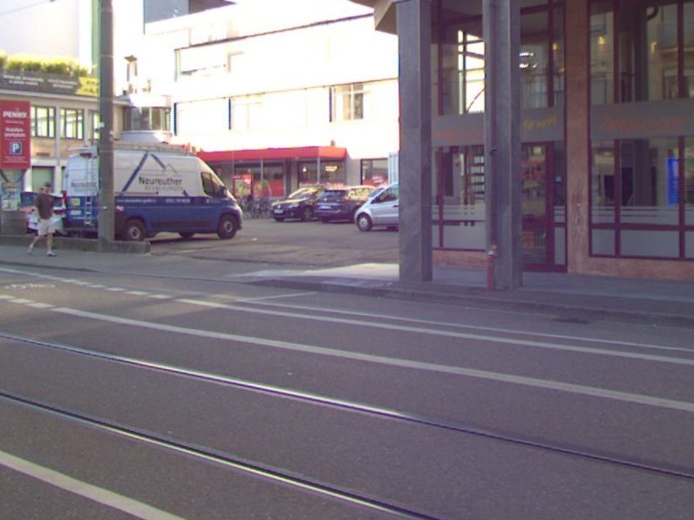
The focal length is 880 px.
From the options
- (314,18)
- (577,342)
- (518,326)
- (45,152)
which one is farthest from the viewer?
(45,152)

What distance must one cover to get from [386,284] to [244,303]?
9.94 ft

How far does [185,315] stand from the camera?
13549 millimetres

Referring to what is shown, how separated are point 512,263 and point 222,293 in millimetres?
6216

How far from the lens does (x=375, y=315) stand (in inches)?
541

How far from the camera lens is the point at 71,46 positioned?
52.9 m

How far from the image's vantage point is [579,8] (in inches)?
587

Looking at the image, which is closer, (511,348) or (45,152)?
(511,348)

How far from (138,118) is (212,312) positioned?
3700 cm

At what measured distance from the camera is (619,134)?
14.6 m

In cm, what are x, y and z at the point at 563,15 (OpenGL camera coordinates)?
(423, 464, -1692)

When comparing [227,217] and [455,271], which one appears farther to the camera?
[227,217]

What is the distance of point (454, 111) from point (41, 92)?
3348 cm

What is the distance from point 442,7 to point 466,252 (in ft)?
14.6

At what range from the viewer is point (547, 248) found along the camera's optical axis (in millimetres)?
17500

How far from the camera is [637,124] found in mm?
14421

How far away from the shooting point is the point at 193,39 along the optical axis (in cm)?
4832

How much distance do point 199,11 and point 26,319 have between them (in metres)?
45.3

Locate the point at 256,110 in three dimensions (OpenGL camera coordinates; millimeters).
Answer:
(-4795, 7649, -45765)

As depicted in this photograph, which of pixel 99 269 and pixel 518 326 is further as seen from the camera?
pixel 99 269

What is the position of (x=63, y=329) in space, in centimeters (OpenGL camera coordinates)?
(-375, -87, -1167)

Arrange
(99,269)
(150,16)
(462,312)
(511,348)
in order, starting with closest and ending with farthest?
1. (511,348)
2. (462,312)
3. (99,269)
4. (150,16)

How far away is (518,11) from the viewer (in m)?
12.8
